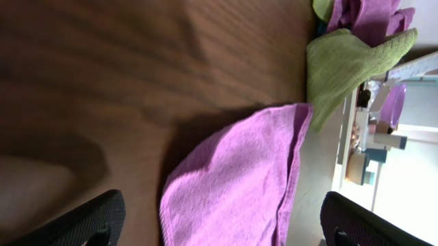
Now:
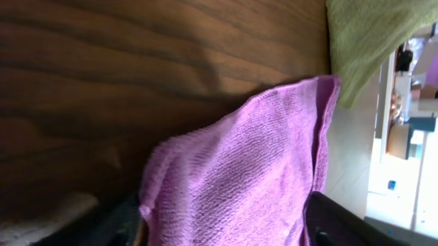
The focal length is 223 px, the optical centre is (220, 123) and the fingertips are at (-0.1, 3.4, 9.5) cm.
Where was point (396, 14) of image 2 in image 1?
[354, 64]
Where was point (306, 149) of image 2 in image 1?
[284, 159]
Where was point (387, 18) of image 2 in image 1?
[348, 67]
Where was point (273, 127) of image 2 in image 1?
[263, 136]
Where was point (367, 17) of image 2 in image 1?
[335, 63]
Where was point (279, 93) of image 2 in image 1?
[271, 112]
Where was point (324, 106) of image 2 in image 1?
[299, 127]
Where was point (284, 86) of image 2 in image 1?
[273, 107]
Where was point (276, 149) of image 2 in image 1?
[262, 152]
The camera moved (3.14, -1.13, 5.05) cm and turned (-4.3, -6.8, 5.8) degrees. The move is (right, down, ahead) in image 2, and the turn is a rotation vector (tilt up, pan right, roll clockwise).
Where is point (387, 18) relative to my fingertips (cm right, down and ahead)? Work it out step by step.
Same point in image 1: (348, 67)
Lens distortion: small
Corrected for the turn = (348, 67) rotated by (4.3, 6.8, -5.8) degrees = (382, 28)
Parallax in y = 28 - 18 = 10 px
Pixels from centre = 28 - 123 = -95 px
Depth = (focal length · move down - pixels from centre · move ahead) / parallax = (223 · (-1.13) - (-95) · 5.05) / 10 = (-251.99 - (-479.75)) / 10 = 227.76 / 10 = 22.8 cm
Right of the camera ≈ 17.2 cm
Down from the camera ≈ -10.9 cm
From the fingertips = (right, down, depth) - fingertips = (17.2, -10.9, 22.8) - (-0.1, 3.4, 9.5) = (17.3, -14.3, 13.3) cm
Would the fingertips close on that exact spot? no
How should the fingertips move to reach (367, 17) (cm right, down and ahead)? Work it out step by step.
Same point in image 1: (335, 63)
Lens distortion: small
Corrected for the turn = (335, 63) rotated by (4.3, 6.8, -5.8) degrees = (366, 26)
Parallax in y = 26 - 17 = 9 px, too small to triangulate
Depth by eye ≈ 23.6 cm
Right of the camera ≈ 15.8 cm
Down from the camera ≈ -11.4 cm
From the fingertips = (right, down, depth) - fingertips = (15.8, -11.4, 23.6) - (-0.1, 3.4, 9.5) = (15.9, -14.8, 14.1) cm
Would the fingertips close on that exact spot? no
